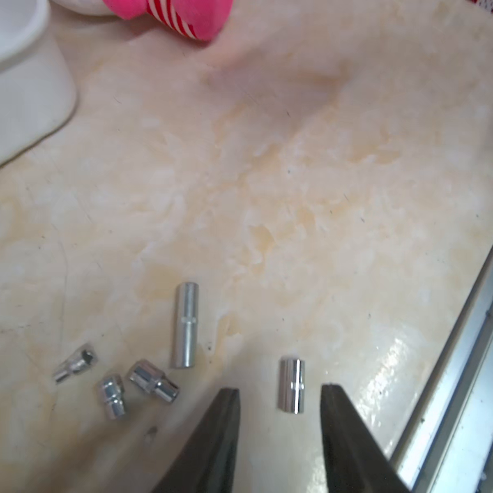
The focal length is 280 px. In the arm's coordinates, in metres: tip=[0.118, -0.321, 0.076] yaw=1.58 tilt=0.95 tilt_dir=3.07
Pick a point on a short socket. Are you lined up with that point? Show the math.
Short socket: pixel (291, 386)
Going straight down, the gripper lands at: (264, 398)
Offset right in the image: about 0.016 m
Offset up in the image: about 0.006 m
Image right, in the arm's axes = (cos(yaw), sin(yaw)) = (cos(1.58), sin(1.58)) = (-0.009, 1.000)
Image up, in the arm's axes = (-sin(yaw), cos(yaw)) = (-1.000, -0.009)
Move = offset right * image right + offset up * image up = 0.016 * (-0.009, 1.000) + 0.006 * (-1.000, -0.009) = (-0.006, 0.016) m
New position = tip + move = (0.118, -0.321) + (-0.006, 0.016) = (0.112, -0.305) m
Length of the move = sqrt((-0.006)^2 + 0.016^2) = 0.017 m
Lined up (within 0.02 m)? 0.017 < 0.02, so yes
